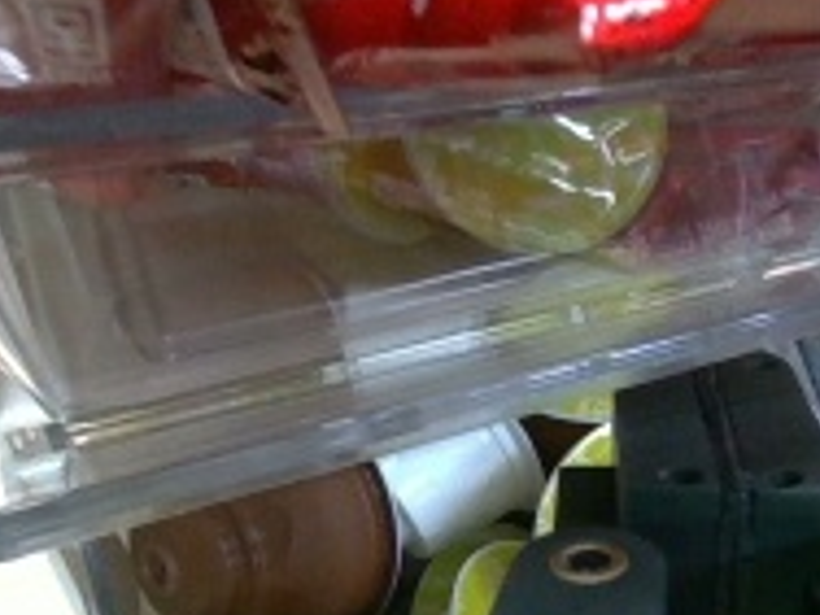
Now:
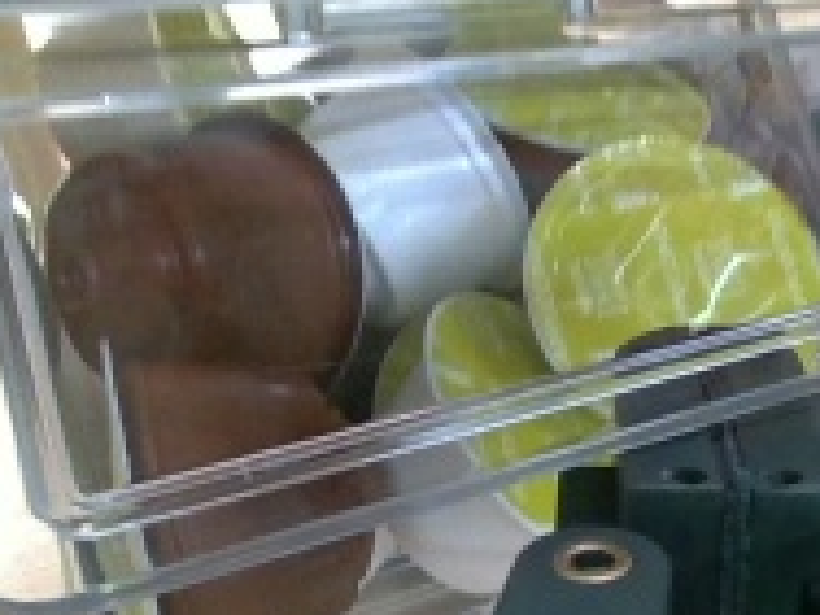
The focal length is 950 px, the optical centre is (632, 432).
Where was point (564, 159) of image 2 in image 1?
[581, 429]
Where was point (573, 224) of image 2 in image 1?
hidden
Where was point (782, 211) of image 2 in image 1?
hidden
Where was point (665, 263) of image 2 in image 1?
hidden
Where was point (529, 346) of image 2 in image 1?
hidden
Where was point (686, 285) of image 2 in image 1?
hidden
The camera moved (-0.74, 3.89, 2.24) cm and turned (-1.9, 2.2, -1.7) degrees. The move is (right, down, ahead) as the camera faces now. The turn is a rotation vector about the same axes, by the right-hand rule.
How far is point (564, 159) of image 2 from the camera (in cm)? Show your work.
Match in image 1: (581, 429)
Lens distortion: small
With the camera's turn undone = (581, 429) rotated by (1.9, -2.2, 1.7) degrees = (545, 395)
Disparity in y = 395 - 159 = 236 px
Pixels from centre = 395 - 432 = -37 px
Depth = (focal length × move down - pixels from centre × move ahead) / disparity = (950 × 3.89 - (-37) × 2.24) / 236 = (3695.5 - (-82.88)) / 236 = 3778.38 / 236 = 16.0 cm
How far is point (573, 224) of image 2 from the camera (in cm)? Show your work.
Match in image 1: hidden, so can't triangulate
Depth ≈ 15.4 cm
